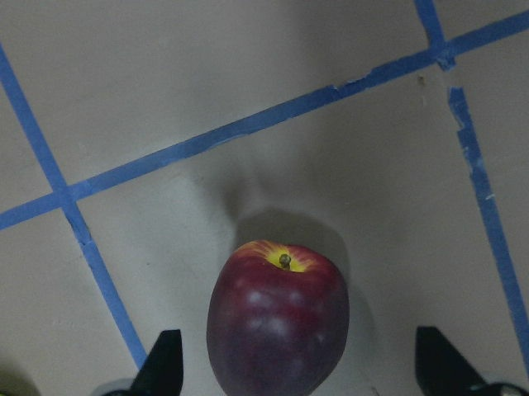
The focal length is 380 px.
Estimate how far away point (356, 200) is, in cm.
23.2
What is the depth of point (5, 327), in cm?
25.2
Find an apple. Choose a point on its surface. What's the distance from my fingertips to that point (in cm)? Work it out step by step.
Where the fingertips would meet: pixel (296, 336), depth ≈ 16.0 cm
Apple: pixel (278, 315), depth ≈ 17.9 cm
Ahead = object depth − fingertip depth = 17.9 − 16.0 = 1.9 cm
Right of the fingertips ≈ -0.7 cm
Down from the fingertips ≈ -0.3 cm
Total distance = √(ahead² + right² + down²) = √(1.9² + (-0.7)² + (-0.3)²) = 2.0 cm
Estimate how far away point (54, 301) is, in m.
0.247
